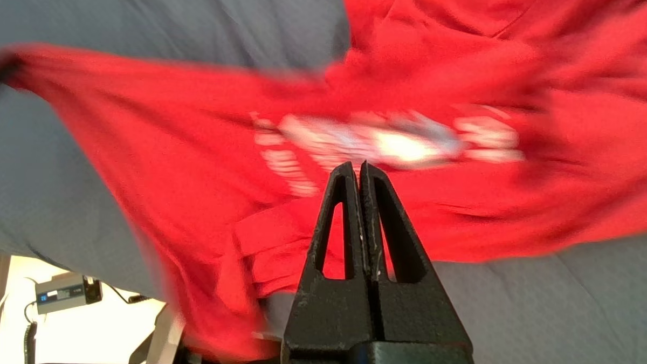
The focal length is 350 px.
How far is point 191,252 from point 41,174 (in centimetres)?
22.3

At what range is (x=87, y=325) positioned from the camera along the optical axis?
1.339m

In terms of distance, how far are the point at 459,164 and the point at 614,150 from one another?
3.93 inches

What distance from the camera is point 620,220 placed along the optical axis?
9.04 inches

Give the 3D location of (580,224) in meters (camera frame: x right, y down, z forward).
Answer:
(0.180, 0.030, 0.237)

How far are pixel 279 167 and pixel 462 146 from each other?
0.146 meters

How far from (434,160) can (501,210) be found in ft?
0.197

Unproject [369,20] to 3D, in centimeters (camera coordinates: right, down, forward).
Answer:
(3.9, -14.0, 29.7)

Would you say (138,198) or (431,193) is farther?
(138,198)

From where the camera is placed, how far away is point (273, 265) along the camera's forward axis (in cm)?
28.4

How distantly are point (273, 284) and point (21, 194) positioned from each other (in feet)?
1.107

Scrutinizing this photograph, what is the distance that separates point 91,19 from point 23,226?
0.824 feet

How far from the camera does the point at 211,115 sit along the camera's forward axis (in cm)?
30.9

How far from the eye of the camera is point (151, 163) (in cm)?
32.8

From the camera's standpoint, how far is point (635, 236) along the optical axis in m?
0.245

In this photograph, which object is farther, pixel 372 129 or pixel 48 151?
pixel 48 151

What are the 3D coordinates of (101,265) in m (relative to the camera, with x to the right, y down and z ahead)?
(-0.255, 0.096, 0.395)

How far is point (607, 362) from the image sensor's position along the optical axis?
24.9cm

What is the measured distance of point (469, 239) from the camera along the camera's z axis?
241 mm

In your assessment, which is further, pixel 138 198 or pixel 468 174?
pixel 138 198

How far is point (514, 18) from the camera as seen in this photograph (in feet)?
0.858
